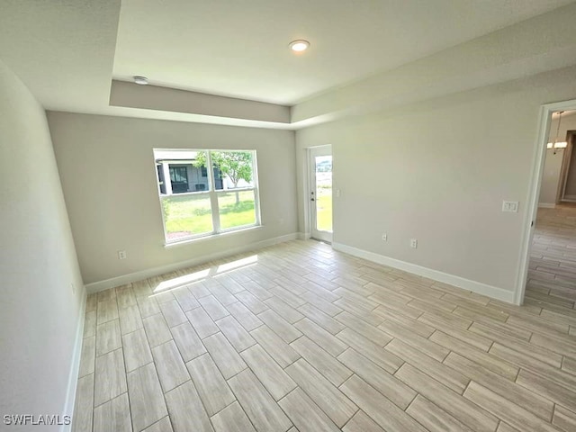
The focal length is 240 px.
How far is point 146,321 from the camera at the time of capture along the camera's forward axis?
8.86ft

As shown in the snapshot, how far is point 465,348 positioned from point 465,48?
2749mm

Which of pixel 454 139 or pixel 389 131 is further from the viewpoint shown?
pixel 389 131

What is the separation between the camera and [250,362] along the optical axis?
81.7 inches

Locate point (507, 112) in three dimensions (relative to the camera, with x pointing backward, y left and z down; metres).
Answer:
(-2.56, -2.35, -1.11)

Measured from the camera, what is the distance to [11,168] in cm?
149

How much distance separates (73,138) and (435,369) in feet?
15.3

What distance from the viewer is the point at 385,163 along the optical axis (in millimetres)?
3740

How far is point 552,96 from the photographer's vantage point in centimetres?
230

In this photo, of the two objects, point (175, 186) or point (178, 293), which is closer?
point (178, 293)

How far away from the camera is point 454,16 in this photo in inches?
72.3

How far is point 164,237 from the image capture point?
3.92 m

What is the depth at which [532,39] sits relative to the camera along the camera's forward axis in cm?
191

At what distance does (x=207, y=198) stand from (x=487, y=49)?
4.12m

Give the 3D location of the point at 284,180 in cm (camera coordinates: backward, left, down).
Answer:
(-528, 7, -79)

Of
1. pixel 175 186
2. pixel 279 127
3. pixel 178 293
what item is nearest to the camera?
pixel 178 293

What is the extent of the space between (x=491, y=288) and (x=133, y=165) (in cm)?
507

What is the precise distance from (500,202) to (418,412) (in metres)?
2.43

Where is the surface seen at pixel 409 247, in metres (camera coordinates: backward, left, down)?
(-3.65, -1.85, 0.49)

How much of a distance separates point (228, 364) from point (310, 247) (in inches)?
127

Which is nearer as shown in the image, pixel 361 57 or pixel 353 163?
pixel 361 57

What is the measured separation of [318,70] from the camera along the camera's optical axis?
2760mm

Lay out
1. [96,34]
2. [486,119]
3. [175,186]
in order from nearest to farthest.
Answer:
[96,34]
[486,119]
[175,186]
